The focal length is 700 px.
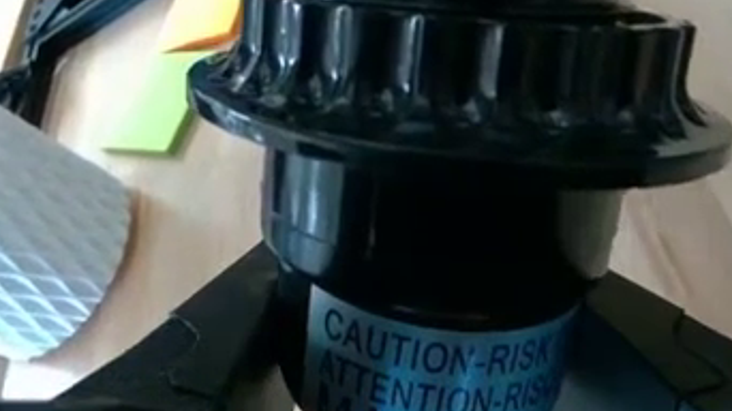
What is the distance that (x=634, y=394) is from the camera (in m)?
0.07

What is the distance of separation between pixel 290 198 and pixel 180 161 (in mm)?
352

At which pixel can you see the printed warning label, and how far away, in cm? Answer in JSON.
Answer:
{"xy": [409, 379], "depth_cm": 7.5}

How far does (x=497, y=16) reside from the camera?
0.212 ft

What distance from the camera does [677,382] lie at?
0.06 m

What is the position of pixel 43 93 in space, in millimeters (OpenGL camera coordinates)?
(-266, 93, -558)

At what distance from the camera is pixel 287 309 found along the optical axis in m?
0.08

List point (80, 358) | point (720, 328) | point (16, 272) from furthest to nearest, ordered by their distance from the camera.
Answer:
point (80, 358) > point (16, 272) > point (720, 328)

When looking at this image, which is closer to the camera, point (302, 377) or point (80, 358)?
point (302, 377)

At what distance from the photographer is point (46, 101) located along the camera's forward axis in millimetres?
551

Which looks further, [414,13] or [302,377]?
[302,377]

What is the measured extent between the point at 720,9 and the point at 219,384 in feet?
0.89

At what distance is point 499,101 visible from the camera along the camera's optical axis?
63 mm

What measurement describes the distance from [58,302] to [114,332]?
0.03 m

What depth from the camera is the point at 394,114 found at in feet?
0.21

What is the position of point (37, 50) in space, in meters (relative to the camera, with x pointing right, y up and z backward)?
(-0.278, 0.131, -0.568)

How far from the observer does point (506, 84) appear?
6.2cm
